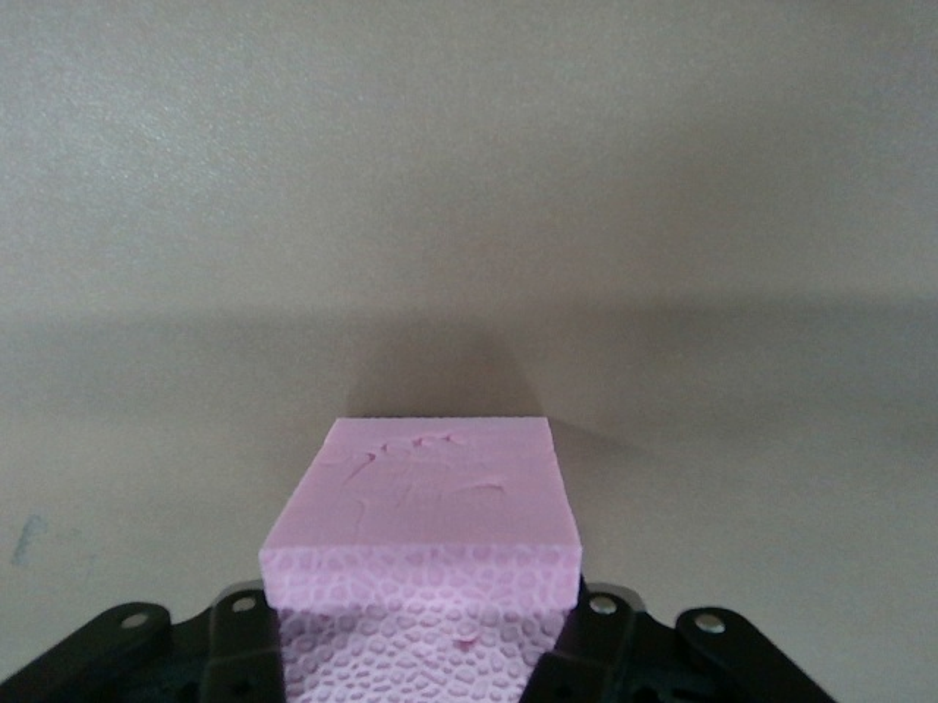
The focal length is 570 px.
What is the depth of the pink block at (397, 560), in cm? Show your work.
Real size ≈ 6.0 cm
Edges: (261, 560), (579, 560)
Size in pixels = 579 − 261 = 318 px
Depth = focal length × real size ÷ size in pixels = 570 × 6.0 ÷ 318 = 10.8 cm
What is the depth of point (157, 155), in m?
0.150
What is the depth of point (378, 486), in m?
0.126
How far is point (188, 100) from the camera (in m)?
0.146
